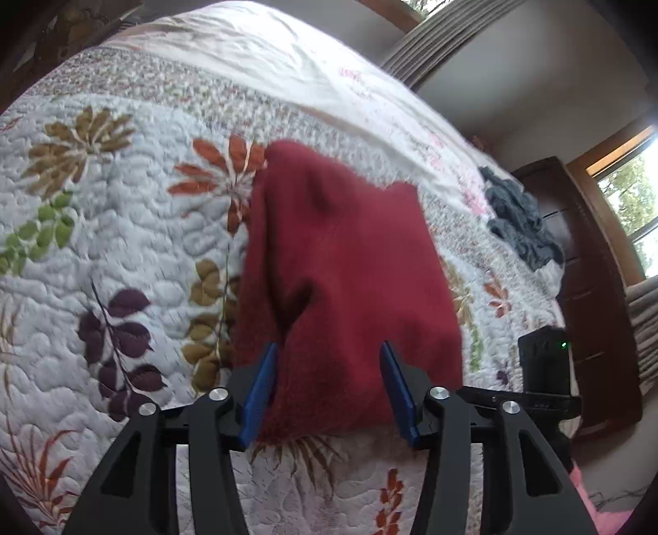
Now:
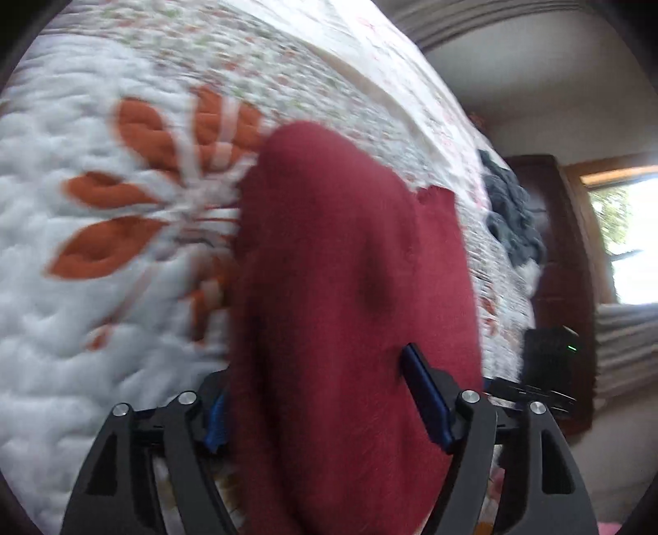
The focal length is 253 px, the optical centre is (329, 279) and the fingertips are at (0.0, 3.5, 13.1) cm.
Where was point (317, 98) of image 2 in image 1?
[303, 138]
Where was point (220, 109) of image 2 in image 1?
[242, 146]
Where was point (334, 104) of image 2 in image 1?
[316, 140]
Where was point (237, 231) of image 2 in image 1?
[253, 194]
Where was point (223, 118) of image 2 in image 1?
[244, 150]
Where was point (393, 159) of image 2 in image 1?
[365, 171]
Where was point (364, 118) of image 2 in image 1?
[341, 147]
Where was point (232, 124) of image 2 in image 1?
[248, 153]
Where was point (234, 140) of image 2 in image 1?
[250, 160]
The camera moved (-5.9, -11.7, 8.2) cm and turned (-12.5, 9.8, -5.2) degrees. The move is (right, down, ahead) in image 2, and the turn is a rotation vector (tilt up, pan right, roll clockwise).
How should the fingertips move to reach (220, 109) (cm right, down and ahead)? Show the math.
Same point in image 1: (242, 146)
Lens distortion: too large to triangulate
Depth ~ 11.2 cm
Right of the camera ~ -6.3 cm
Down from the camera ~ -9.9 cm
From the fingertips = (right, down, depth) - fingertips = (-6.3, -9.9, 11.2) - (0.0, 3.5, 13.1) = (-6.3, -13.4, -1.9) cm
Would closing now pinch that exact spot? no
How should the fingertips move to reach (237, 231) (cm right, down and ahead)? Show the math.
Same point in image 1: (253, 194)
Lens distortion: too large to triangulate
Depth ~ 11.1 cm
Right of the camera ~ -4.3 cm
Down from the camera ~ -2.2 cm
From the fingertips = (right, down, depth) - fingertips = (-4.3, -2.2, 11.1) - (0.0, 3.5, 13.1) = (-4.3, -5.7, -2.0) cm
Would closing now pinch that exact spot? no
